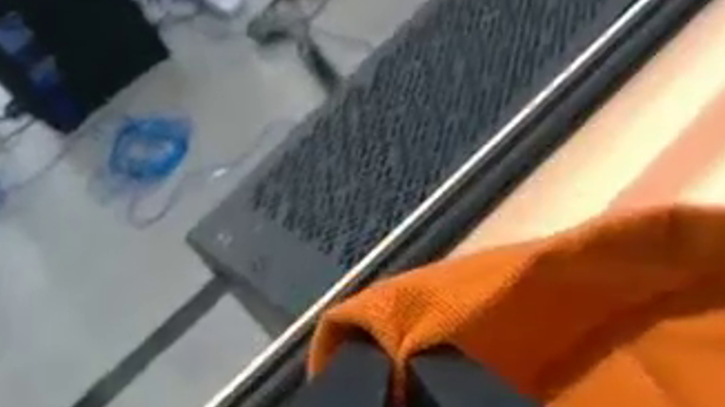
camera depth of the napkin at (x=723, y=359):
31 centimeters
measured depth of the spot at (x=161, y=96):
222 centimeters
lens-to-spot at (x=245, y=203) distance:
76 centimeters
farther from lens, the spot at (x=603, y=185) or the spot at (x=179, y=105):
the spot at (x=179, y=105)
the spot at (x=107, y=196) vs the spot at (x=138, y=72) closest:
the spot at (x=107, y=196)
